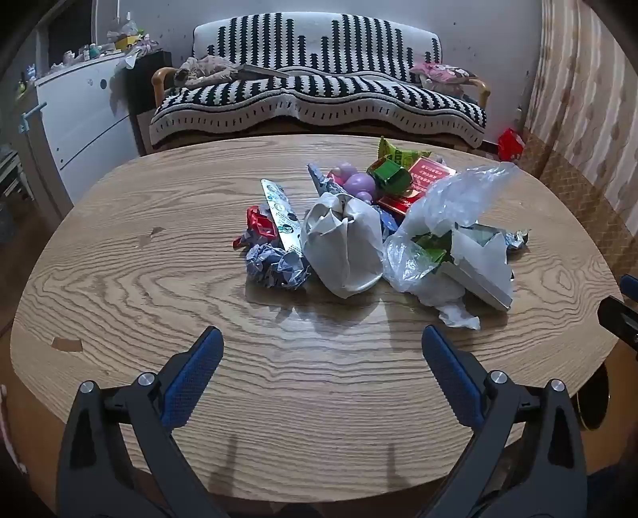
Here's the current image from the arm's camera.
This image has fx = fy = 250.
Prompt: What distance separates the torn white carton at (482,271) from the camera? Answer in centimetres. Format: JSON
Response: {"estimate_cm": 17.8}

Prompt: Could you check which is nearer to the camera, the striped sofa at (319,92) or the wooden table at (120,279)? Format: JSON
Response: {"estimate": "wooden table"}

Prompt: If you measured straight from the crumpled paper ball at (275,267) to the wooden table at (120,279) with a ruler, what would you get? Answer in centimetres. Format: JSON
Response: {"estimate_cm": 19.0}

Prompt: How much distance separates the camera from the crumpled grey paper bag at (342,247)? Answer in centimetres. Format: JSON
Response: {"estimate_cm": 17.9}

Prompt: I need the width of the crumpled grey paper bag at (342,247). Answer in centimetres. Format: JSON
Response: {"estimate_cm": 6.3}

